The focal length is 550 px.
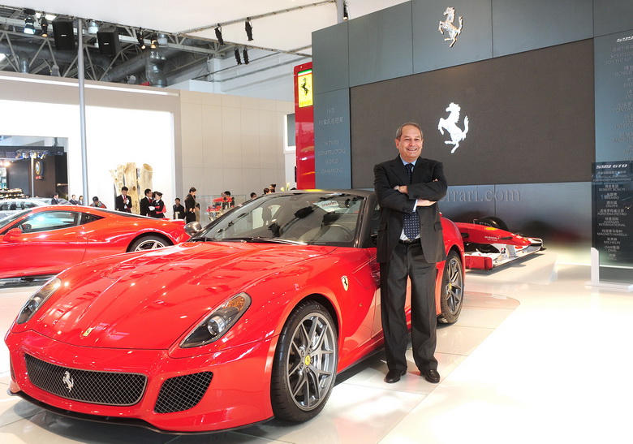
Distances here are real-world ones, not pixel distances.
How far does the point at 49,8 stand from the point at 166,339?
12.3 metres

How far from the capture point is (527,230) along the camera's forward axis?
930 centimetres

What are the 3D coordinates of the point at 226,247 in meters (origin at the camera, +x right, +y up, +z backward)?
(-0.55, -0.16, -3.39)

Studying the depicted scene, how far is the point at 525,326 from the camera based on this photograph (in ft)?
15.5

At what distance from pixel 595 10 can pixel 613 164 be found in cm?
296

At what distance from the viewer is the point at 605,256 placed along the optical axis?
666 centimetres

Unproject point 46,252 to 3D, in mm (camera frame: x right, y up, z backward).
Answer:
(-3360, -384, -6895)

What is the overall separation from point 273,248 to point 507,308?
3.15m

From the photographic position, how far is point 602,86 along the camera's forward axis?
796cm

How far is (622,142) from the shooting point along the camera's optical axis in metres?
7.54

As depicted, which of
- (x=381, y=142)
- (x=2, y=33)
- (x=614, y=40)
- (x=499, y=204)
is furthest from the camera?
(x=2, y=33)

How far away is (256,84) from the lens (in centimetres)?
2583

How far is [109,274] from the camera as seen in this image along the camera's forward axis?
3.01 m

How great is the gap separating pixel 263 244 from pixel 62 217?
4.81 metres

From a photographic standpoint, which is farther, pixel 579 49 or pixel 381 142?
pixel 381 142

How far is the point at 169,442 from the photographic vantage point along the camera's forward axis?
2566mm

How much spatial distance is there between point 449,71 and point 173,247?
7.81 meters

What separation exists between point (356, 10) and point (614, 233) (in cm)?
828

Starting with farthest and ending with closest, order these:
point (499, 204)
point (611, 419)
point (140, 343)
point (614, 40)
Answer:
1. point (499, 204)
2. point (614, 40)
3. point (611, 419)
4. point (140, 343)

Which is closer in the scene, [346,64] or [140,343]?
[140,343]

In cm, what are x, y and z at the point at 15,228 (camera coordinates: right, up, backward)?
(-372, -8, -683)

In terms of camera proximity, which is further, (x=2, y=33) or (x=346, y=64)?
(x=2, y=33)

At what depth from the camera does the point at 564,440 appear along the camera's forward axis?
2555mm
